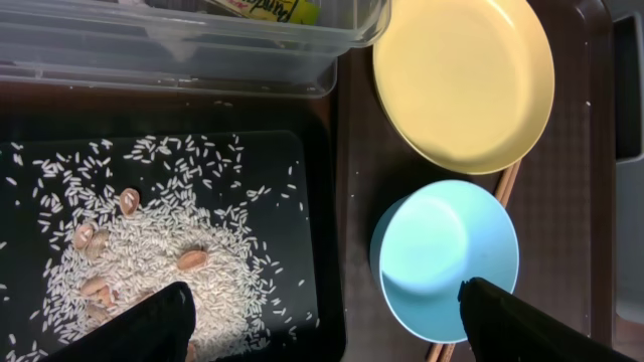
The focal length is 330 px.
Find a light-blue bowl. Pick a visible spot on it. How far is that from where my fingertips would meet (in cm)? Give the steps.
Where the fingertips would meet: pixel (321, 297), depth ≈ 9.5 cm
Light-blue bowl: pixel (444, 240), depth ≈ 28.8 cm
Forward = object depth − fingertip depth = 28.8 − 9.5 = 19.3 cm
Right of the fingertips ≈ 10.7 cm
Down from the fingertips ≈ 1.9 cm
Distance = √(forward² + right² + down²) = √(19.3² + 10.7² + 1.9²) = 22.1 cm
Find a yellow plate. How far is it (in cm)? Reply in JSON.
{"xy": [464, 68], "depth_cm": 30.2}
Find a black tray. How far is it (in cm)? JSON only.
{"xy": [61, 130], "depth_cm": 21.1}
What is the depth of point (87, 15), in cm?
13.8
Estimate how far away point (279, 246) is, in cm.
25.2
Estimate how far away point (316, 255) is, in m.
0.258
